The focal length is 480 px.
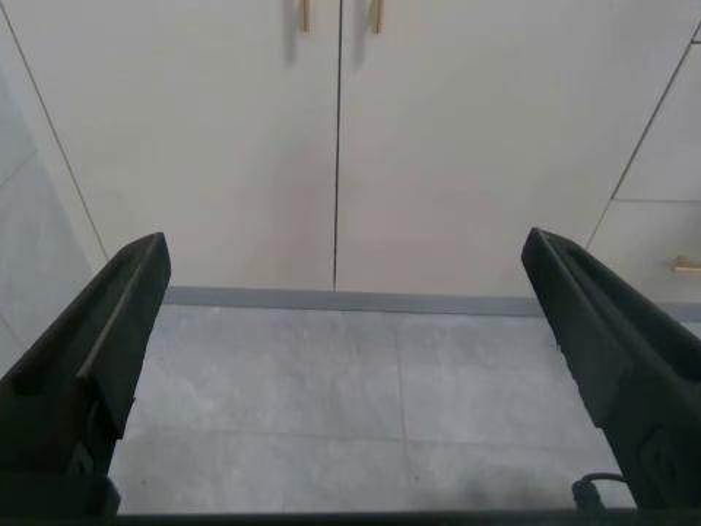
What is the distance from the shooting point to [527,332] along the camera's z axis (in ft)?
3.284

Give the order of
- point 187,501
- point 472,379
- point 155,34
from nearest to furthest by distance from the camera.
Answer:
point 155,34
point 187,501
point 472,379

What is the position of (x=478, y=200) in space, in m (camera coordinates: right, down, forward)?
(0.198, -0.097, 0.764)

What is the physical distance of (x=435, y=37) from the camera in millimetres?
585

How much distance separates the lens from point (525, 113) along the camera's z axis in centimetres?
65.9

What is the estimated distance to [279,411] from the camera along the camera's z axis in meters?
0.856

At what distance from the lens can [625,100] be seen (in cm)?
65.2

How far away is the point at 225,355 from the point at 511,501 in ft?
1.855

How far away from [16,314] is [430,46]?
26.04 inches

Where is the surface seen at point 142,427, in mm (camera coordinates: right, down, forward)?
(-370, 292, 812)

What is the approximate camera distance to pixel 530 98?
2.114 ft

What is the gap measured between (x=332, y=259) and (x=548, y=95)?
41.6cm

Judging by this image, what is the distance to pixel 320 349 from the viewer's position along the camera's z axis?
3.133ft

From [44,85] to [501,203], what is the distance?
681 mm

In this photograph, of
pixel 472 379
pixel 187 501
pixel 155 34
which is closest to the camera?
pixel 155 34

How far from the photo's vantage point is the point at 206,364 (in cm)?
91.4

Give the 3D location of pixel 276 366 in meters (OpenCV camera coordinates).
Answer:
(-0.146, 0.201, 0.922)

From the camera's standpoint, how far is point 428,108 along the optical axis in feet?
2.135

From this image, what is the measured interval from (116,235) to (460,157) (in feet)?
1.907

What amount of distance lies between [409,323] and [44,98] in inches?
29.73

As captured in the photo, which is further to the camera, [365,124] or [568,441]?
[568,441]

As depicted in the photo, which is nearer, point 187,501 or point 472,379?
point 187,501

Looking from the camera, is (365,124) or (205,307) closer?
(365,124)
